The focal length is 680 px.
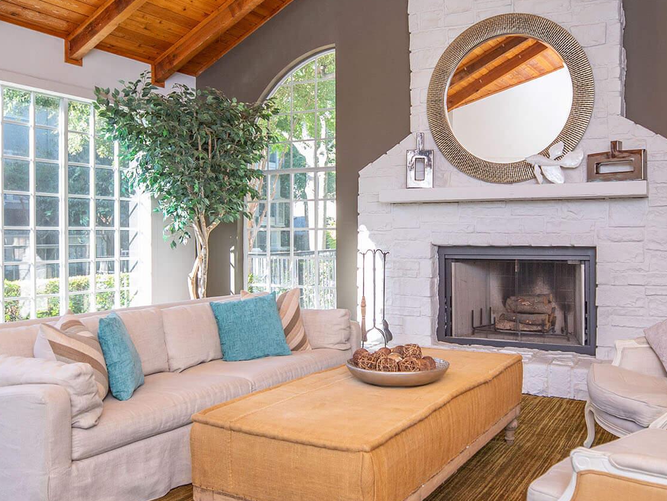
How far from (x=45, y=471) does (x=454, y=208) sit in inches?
136

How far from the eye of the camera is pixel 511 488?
118 inches

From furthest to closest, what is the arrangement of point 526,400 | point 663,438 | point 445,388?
point 526,400 > point 445,388 > point 663,438

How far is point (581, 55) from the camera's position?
15.3ft

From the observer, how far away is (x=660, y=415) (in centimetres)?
269

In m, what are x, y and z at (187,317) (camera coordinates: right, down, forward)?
(-0.79, 0.36, 3.76)

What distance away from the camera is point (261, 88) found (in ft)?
21.3

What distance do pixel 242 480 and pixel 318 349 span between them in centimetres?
178

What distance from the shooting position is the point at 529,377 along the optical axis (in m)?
4.66

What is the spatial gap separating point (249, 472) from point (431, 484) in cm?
69

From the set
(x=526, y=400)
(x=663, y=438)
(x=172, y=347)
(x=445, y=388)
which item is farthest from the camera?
(x=526, y=400)

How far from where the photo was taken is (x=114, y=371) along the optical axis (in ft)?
10.0

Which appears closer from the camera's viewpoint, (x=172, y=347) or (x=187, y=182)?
(x=172, y=347)

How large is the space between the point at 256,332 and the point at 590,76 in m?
2.90

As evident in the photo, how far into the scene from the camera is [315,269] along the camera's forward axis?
6.29 m

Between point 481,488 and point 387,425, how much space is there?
35.5 inches

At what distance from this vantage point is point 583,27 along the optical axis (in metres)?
4.67

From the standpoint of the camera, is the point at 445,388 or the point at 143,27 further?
the point at 143,27

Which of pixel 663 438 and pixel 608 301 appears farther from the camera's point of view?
pixel 608 301

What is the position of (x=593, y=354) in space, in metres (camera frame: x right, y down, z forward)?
(1.83, 0.73, 4.69)

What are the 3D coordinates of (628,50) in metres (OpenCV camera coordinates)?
(2.12, -1.44, 4.74)

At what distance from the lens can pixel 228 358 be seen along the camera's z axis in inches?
151

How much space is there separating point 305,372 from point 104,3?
3603mm
